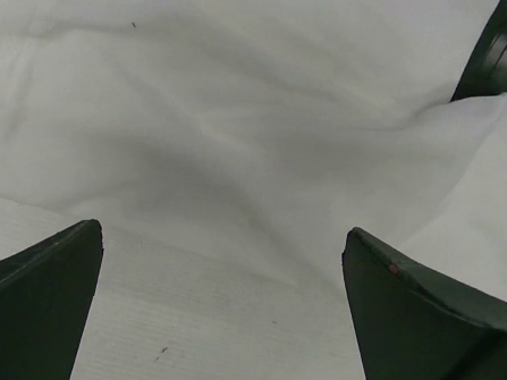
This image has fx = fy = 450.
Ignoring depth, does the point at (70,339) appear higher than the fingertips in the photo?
No.

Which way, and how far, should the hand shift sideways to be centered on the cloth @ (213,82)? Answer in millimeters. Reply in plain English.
That's 5 millimetres left.

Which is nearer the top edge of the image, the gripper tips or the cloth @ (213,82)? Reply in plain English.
The cloth @ (213,82) is nearer the top of the image than the gripper tips.

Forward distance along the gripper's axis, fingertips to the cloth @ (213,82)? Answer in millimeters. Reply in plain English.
Still 71 millimetres.

